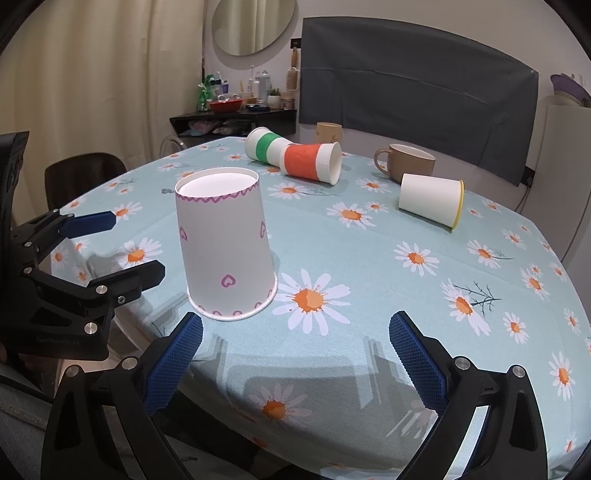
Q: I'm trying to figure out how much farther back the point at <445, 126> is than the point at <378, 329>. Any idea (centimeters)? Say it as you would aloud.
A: Sixty-three centimetres
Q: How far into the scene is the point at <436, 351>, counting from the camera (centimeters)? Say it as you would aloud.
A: Seven centimetres
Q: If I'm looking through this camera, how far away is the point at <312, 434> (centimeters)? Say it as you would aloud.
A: Ten centimetres
